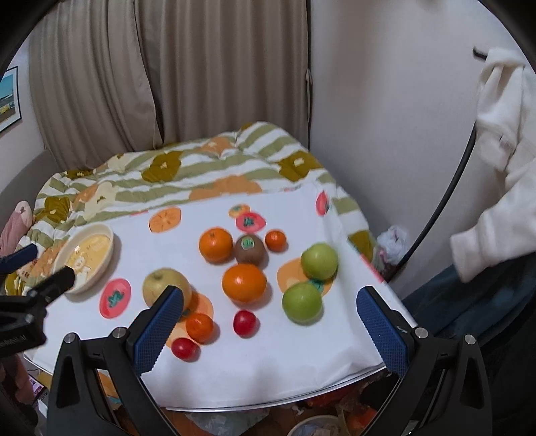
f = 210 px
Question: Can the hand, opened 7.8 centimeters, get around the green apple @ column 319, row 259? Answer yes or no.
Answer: Yes.

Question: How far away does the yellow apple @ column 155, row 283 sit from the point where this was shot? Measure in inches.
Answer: 9.6 inches.

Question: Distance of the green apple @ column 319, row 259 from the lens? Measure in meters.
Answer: 0.288 meters.

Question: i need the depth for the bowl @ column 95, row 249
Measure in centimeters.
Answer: 35.0 centimeters.

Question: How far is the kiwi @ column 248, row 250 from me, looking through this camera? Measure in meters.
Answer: 0.312 meters.

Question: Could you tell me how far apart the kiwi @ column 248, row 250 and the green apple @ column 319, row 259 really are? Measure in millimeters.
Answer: 107 millimeters.

